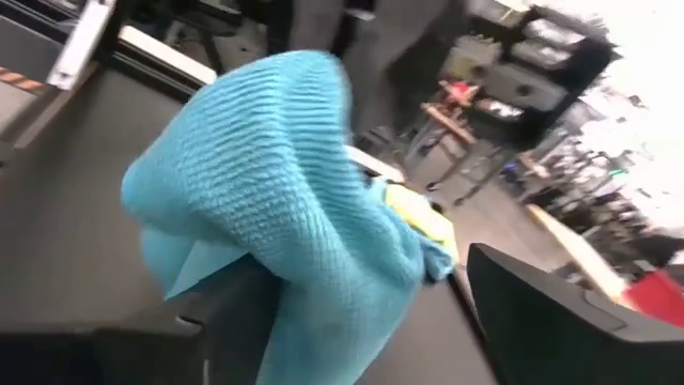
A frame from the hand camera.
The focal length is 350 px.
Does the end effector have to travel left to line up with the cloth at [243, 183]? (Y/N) Y
